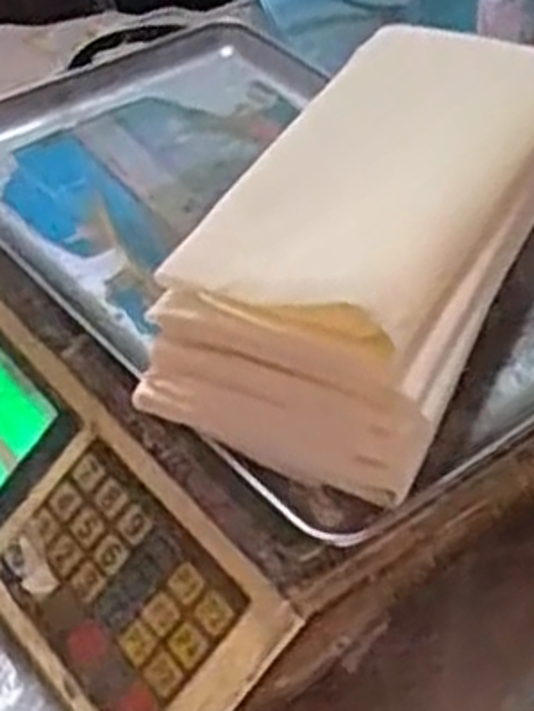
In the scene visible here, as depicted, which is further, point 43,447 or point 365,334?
point 43,447

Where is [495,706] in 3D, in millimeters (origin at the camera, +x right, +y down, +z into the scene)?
(97, 150, 533)

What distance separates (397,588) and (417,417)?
0.278 ft

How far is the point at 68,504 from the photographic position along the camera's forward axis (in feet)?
1.706

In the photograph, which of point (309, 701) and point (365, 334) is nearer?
point (365, 334)

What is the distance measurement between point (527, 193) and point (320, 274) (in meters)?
0.130

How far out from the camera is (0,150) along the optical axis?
0.631 meters

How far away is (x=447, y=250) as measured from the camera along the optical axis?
47.8 centimetres

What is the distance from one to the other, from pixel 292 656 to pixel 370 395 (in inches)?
4.25

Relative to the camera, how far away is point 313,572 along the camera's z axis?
47.9 centimetres

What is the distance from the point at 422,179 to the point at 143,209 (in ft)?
0.530

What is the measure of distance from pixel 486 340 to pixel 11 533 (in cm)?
22.7

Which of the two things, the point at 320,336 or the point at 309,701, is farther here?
the point at 309,701

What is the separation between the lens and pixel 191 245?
494mm

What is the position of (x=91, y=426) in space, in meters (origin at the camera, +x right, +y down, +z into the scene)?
(-0.078, 0.031, 0.530)

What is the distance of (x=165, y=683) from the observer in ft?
1.565

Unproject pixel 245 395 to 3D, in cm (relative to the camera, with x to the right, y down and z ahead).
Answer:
(-0.9, 1.6, 47.4)

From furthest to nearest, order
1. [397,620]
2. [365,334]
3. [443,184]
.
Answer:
[397,620]
[443,184]
[365,334]

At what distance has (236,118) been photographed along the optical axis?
670 millimetres

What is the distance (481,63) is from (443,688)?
28.1cm

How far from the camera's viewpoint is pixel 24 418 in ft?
1.839

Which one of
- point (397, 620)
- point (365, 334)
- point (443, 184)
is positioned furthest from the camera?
point (397, 620)

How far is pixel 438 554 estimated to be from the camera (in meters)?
0.504
